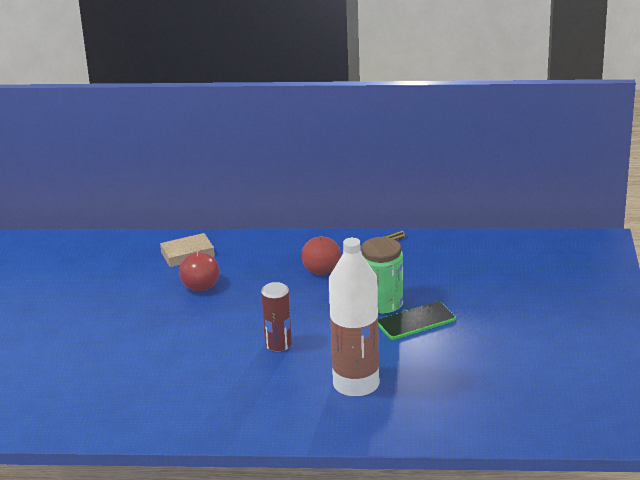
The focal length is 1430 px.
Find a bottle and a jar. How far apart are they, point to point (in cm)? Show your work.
Bottle: at (354, 323), depth ≈ 259.3 cm
Jar: at (386, 271), depth ≈ 285.0 cm
Difference across the image ≈ 11.3 cm
Depth difference = 285.0 − 259.3 = 25.7 cm
Straight-line distance = √(difference across the image² + depth difference²) = √(11.3² + 25.7²) = 28.1 cm
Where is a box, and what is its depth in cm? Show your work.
Location: (185, 248)
Opposite edges: (163, 255), (211, 244)
Apparent size = √((211 − 163)² + (255 − 244)²) = 49 px
Physical size ≈ 11.0 cm
Distance from the camera = focal length × physical size ÷ apparent size = 1430 × 11.0 ÷ 49 = 321.0 cm
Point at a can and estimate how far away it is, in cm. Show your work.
Location: (276, 317)
Opposite edges: (274, 282), (279, 351)
Apparent size = √((279 − 274)² + (351 − 282)²) = 69 px
Physical size ≈ 14.0 cm
Distance from the camera = focal length × physical size ÷ apparent size = 1430 × 14.0 ÷ 69 = 290.1 cm
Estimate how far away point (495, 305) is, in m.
2.920
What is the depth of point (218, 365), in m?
2.779
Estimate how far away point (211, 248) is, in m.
3.112
